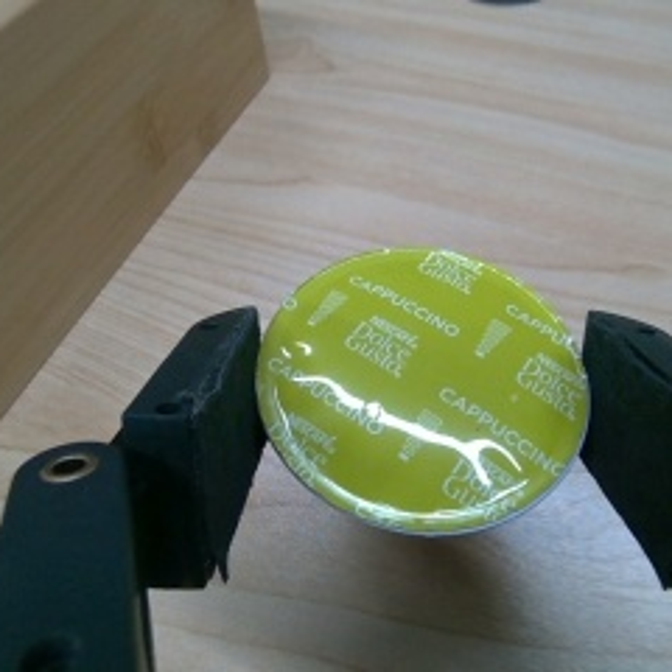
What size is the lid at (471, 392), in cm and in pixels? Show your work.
Actual size ≈ 4.6 cm
Edge pixels: (259, 392), (586, 392)
Apparent size = 586 − 259 = 327 px
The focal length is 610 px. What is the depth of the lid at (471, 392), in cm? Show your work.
Distance = focal length × actual size / apparent size = 610 × 4.6 / 327 = 8.6 cm
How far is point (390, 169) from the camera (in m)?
0.205
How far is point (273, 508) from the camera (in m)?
0.142
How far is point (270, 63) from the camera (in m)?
0.244
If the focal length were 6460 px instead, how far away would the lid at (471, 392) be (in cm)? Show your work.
Distance = focal length × actual size / apparent size = 6460 × 4.6 / 327 = 90.9 cm
